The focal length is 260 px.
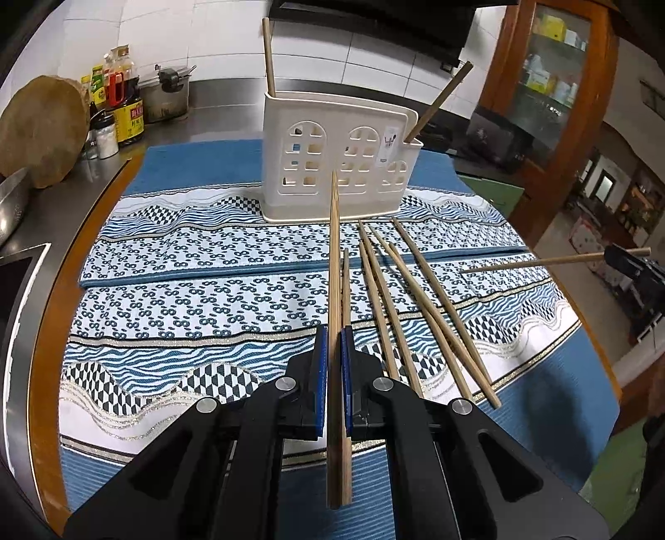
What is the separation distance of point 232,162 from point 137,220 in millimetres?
190

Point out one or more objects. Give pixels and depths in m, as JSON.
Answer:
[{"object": "chopstick", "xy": [334, 266], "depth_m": 0.156}, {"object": "patterned blue-and-white cloth", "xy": [199, 286], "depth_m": 0.212}, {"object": "white utensil holder", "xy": [336, 166], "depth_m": 0.260}]

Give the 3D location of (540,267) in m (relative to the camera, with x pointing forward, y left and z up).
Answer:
(0.357, -0.376, 0.002)

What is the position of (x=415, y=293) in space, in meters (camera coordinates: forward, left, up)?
(0.249, -0.081, -0.025)

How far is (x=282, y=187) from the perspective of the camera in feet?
0.859

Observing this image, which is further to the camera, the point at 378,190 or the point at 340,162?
the point at 378,190

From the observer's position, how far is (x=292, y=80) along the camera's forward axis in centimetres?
82.3

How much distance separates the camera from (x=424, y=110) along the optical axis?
1072 mm

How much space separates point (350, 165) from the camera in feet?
0.876

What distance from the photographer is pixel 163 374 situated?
15.0cm

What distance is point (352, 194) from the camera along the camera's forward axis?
0.296 meters

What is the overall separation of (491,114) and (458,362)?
117.7 centimetres

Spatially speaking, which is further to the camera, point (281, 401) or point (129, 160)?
point (129, 160)

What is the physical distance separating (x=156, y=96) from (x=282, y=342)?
0.856 meters

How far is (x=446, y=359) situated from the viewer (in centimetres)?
20.7

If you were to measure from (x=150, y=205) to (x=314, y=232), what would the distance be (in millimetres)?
229

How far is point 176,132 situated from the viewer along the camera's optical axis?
541 millimetres

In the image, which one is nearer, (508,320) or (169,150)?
(508,320)
